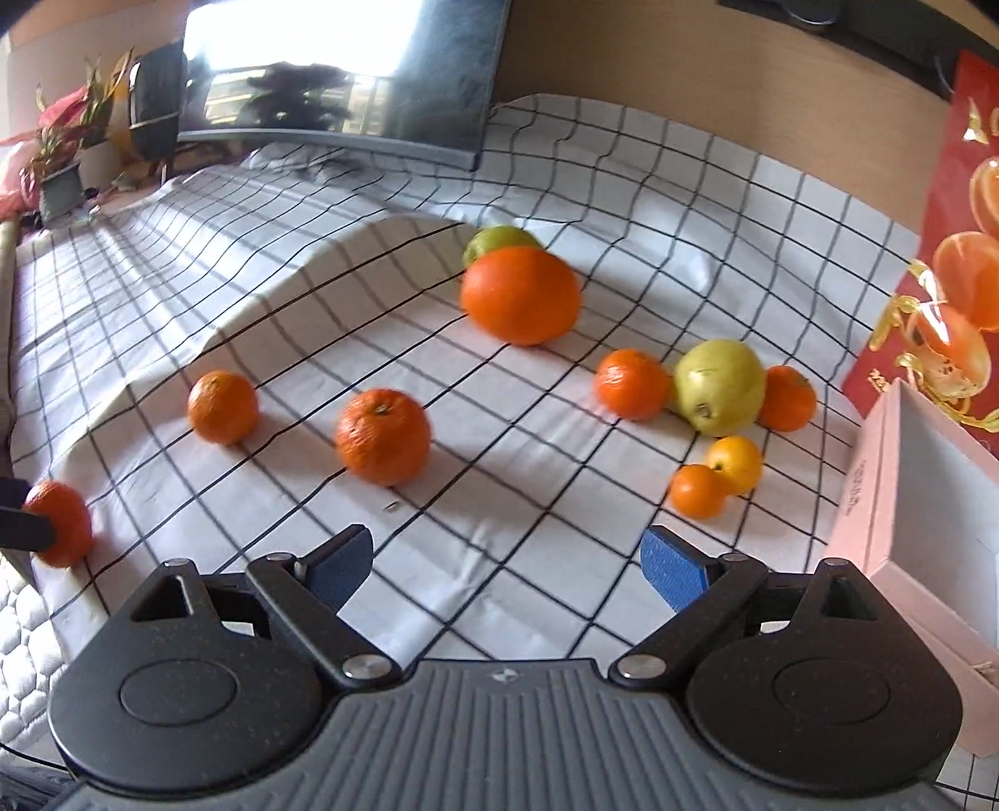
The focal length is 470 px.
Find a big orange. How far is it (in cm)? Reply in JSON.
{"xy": [520, 294], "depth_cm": 29.3}
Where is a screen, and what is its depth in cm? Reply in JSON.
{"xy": [300, 63], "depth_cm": 41.3}
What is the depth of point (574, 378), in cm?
31.3
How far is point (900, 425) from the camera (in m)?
0.208
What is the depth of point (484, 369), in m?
0.310
